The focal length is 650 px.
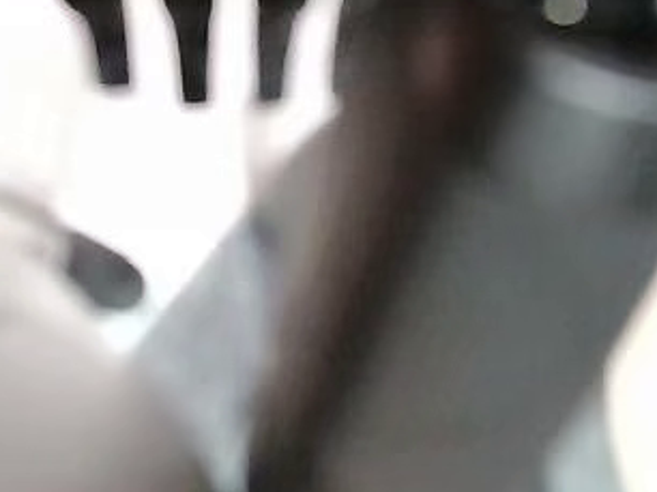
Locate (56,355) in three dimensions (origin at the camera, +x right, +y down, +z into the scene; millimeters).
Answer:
(-48, 19, 113)

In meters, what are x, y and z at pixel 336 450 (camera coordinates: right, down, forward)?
(0.001, 0.024, 0.081)

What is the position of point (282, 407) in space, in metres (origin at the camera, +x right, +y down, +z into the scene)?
(-0.006, 0.020, 0.084)

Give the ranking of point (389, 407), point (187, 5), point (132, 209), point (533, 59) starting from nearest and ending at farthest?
point (533, 59) < point (389, 407) < point (187, 5) < point (132, 209)

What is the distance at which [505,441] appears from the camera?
7.7 cm

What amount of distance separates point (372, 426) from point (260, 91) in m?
0.099

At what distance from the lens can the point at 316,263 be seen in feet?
0.242

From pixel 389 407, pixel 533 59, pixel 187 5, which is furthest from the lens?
pixel 187 5

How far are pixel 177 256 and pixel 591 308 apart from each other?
0.522 metres

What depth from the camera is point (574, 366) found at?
7.0 cm

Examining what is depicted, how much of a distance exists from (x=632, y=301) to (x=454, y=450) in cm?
2.6

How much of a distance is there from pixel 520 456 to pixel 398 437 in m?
0.013

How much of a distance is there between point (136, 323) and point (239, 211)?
0.131 meters

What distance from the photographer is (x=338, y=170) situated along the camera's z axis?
0.069 metres

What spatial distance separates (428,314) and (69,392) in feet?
0.227

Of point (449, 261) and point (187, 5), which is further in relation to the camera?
point (187, 5)

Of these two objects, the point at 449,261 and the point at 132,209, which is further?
the point at 132,209

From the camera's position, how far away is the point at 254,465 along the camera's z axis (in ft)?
0.306

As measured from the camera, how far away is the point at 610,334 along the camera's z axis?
0.067m

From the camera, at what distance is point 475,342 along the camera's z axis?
6.8 cm

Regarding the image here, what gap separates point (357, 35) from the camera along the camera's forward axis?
67 millimetres

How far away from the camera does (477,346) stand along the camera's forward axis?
0.068m

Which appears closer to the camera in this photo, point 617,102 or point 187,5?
point 617,102
